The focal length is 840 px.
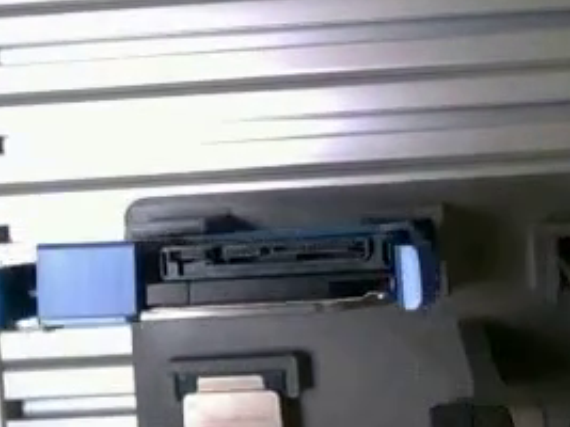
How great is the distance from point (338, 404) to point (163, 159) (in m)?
0.133

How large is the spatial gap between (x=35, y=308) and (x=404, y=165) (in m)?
0.185

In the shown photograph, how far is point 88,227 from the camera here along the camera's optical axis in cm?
39.1

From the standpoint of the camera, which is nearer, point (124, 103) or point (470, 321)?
point (470, 321)

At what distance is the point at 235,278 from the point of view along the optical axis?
8.70 inches

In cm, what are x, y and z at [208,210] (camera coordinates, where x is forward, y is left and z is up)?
(37.6, 3.2, 0.2)

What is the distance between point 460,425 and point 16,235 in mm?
298

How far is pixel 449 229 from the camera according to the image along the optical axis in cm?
35.7

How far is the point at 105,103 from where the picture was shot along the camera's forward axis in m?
0.387

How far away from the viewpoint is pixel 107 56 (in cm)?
38.6

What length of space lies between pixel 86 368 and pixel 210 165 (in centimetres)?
10.7

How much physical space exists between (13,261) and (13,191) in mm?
32

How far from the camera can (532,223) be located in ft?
1.154

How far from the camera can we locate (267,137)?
374 millimetres

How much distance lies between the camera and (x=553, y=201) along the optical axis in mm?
351

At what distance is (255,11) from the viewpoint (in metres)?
0.373

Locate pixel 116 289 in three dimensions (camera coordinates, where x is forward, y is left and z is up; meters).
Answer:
(0.219, 0.042, -0.019)

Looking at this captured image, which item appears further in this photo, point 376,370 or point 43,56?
point 43,56

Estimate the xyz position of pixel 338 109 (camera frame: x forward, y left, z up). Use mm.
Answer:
(369, -24, 45)

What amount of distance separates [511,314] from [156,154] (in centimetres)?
17.0
